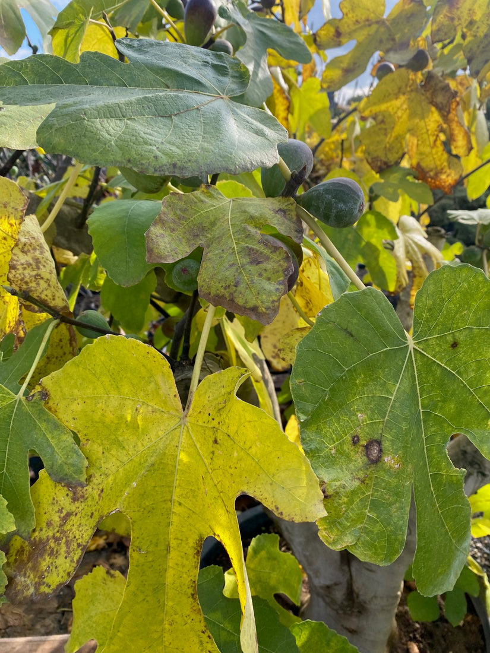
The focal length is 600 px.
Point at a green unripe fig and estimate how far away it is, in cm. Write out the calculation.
Pixel: (334, 202)
Opposite edges: (296, 200), (363, 203)
Span in pixels = √((363 - 296)² + (203 - 200)²) = 67 px
Physical span ≈ 4.5 cm
Depth = focal length · physical span / span in pixels = 600 · 4.5 / 67 = 40.3 cm
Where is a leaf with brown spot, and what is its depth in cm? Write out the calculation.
Pixel: (228, 247)
Opposite edges: (162, 208), (286, 280)
Span in pixels = √((286 - 162)² + (280 - 208)²) = 143 px
Physical span ≈ 8.6 cm
Depth = focal length · physical span / span in pixels = 600 · 8.6 / 143 = 36.1 cm
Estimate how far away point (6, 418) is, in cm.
39.0
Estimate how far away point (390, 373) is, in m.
0.38
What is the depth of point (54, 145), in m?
0.32
